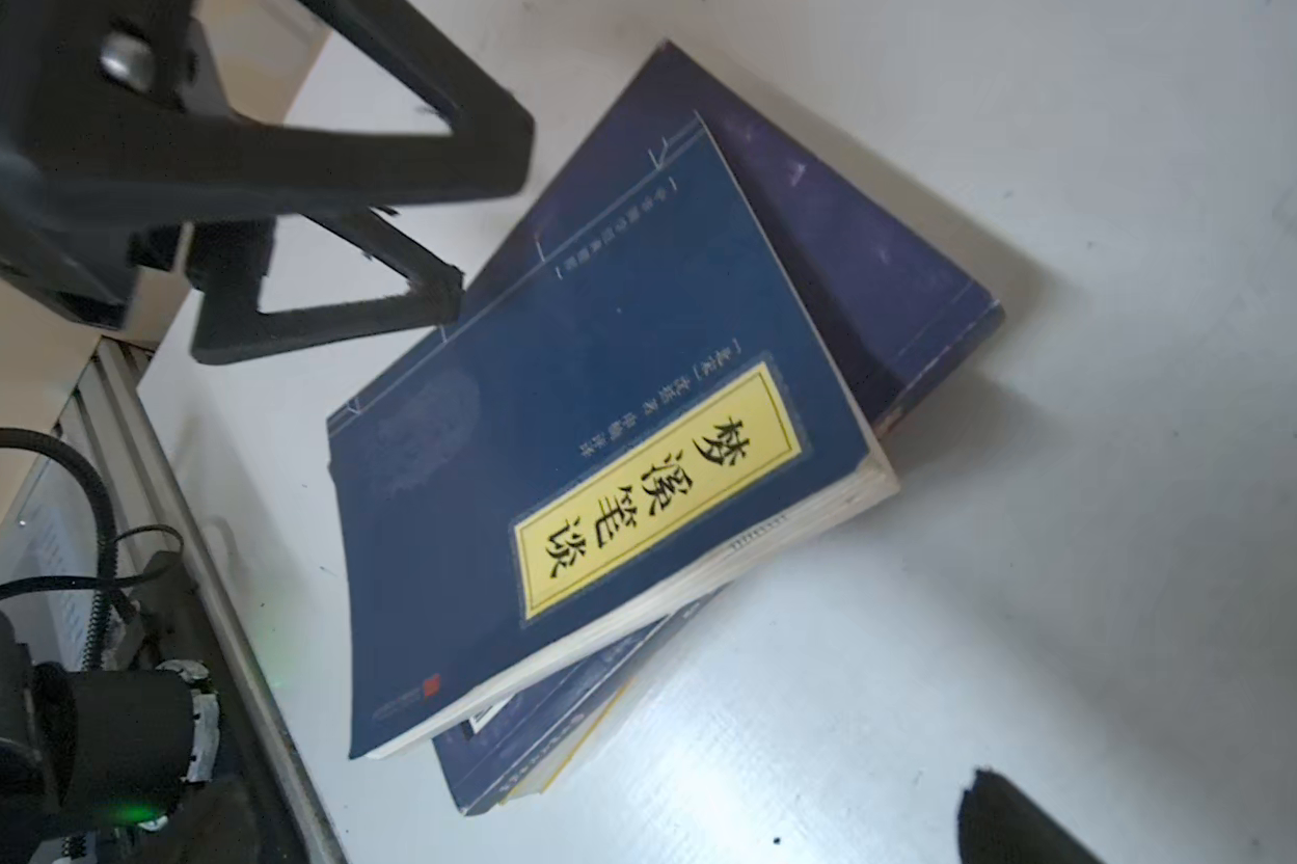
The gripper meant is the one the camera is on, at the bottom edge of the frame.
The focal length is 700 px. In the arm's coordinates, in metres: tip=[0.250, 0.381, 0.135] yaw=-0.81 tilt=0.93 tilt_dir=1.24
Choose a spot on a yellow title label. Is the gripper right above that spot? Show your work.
Yellow title label: at (582, 508)
Where the gripper would land: (830, 751)
Gap right in the image ~ -0.053 m
Gap up in the image ~ 0.062 m
Image right, in the arm's axes = (cos(yaw), sin(yaw)) = (cos(-0.81), sin(-0.81)) = (0.689, -0.724)
Image up, in the arm's axes = (-sin(yaw), cos(yaw)) = (0.724, 0.689)
Move = gap right * image right + gap up * image up = -0.053 * (0.689, -0.724) + 0.062 * (0.724, 0.689) = (0.008, 0.081) m
New position = tip + move = (0.250, 0.381) + (0.008, 0.081) = (0.258, 0.462) m
Length of the move = sqrt(0.008**2 + 0.081**2) = 0.081 m
Lined up (within 0.02 m)? 0.081 >= 0.02, so no
